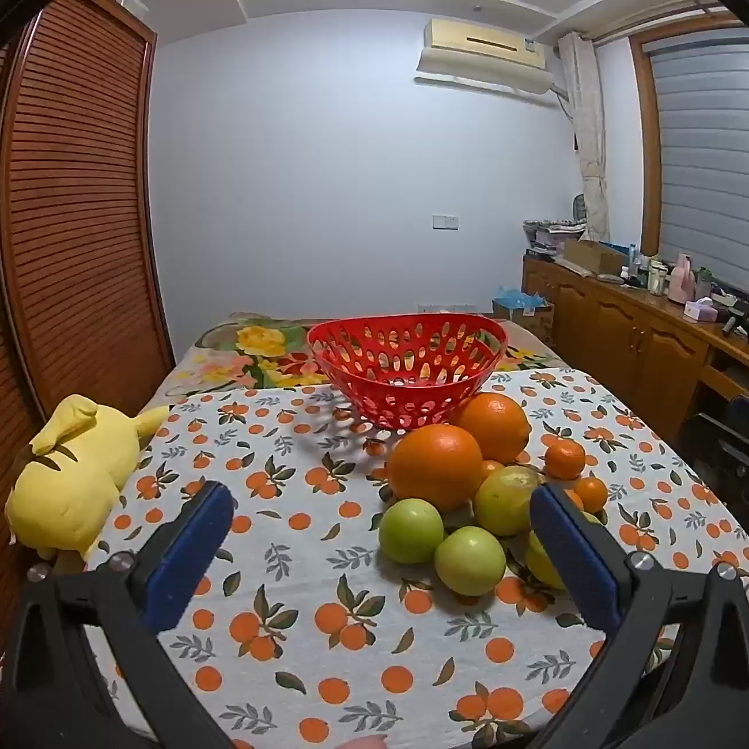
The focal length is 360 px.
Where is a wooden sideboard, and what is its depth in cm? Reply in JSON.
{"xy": [669, 365], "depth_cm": 111.7}
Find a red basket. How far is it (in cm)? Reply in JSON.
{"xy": [403, 370], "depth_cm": 54.3}
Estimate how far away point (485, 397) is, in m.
0.35
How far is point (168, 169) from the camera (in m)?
1.65
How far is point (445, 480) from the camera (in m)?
0.27
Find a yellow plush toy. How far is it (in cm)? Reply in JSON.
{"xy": [90, 456], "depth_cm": 49.0}
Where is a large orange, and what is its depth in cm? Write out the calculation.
Position in the image: (435, 464)
Edges: (393, 452), (481, 478)
Span in pixels = sqrt((481 - 393)**2 + (478 - 452)**2) = 92 px
Physical span ~ 7.7 cm
Distance = focal length * physical span / span in pixels = 360 * 7.7 / 92 = 30.1 cm
